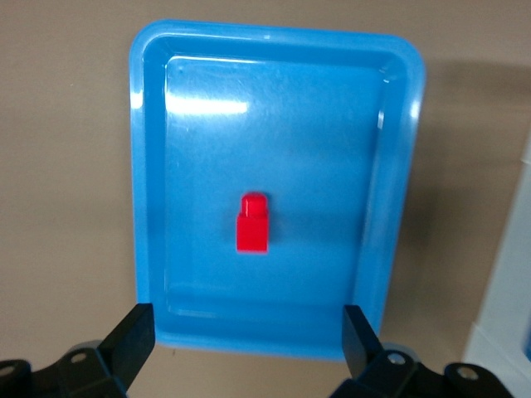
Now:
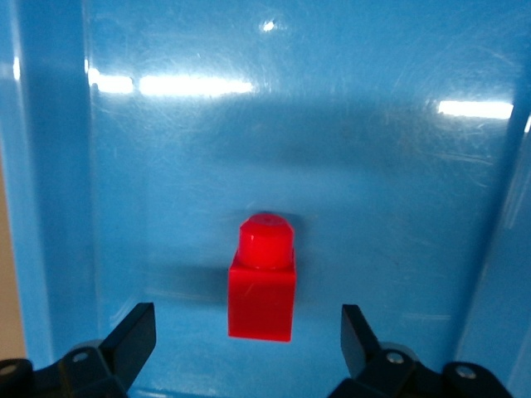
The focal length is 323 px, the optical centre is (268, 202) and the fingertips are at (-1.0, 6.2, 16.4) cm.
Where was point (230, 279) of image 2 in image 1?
[237, 223]
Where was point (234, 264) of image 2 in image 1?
[239, 216]
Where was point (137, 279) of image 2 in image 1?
[187, 230]
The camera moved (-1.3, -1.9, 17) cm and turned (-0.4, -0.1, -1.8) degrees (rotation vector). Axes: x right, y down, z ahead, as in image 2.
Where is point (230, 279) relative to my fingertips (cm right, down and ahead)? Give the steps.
Match in image 1: (237, 223)
Lens distortion: small
With the camera's turn undone = (237, 223) rotated by (0.4, 0.1, 1.8) degrees = (237, 220)
Shift in y = 220 − 279 = -59 px
Pixels from centre = 220 − 202 = 18 px
Depth = (focal length × move down − pixels from centre × move ahead) ÷ shift = (323 × (-1.9) − 18 × 17) ÷ (-59) = (-613.7 − 306) ÷ (-59) = -919.7 ÷ (-59) = 15.6 cm
Right of the camera = (x − centre x) × depth ÷ focal length = (230 − 268) × 15.6 ÷ 323 = -1.8 cm
Down from the camera = (y − centre y) × depth ÷ focal length = (279 − 202) × 15.6 ÷ 323 = 3.7 cm
Offset = (right, down, depth) − fingertips = (-1.8, 3.7, 15.6) − (-1.0, 6.2, 16.4) = (-0.8, -2.5, -0.8) cm
Would the fingertips close on that exact spot? no
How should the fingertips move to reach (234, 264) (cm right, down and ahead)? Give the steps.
Match in image 1: (239, 216)
Lens distortion: small
With the camera's turn undone = (239, 216) rotated by (0.4, 0.1, 1.8) degrees = (239, 213)
Shift in y = 213 − 264 = -51 px
Pixels from centre = 213 − 202 = 11 px
Depth = (focal length × move down − pixels from centre × move ahead) ÷ shift = (323 × (-1.9) − 11 × 17) ÷ (-51) = (-613.7 − 187) ÷ (-51) = -800.7 ÷ (-51) = 15.7 cm
Right of the camera = (x − centre x) × depth ÷ focal length = (234 − 268) × 15.7 ÷ 323 = -1.7 cm
Down from the camera = (y − centre y) × depth ÷ focal length = (264 − 202) × 15.7 ÷ 323 = 3.0 cm
Offset = (right, down, depth) − fingertips = (-1.7, 3.0, 15.7) − (-1.0, 6.2, 16.4) = (-0.7, -3.2, -0.7) cm
Would the fingertips close on that exact spot? no
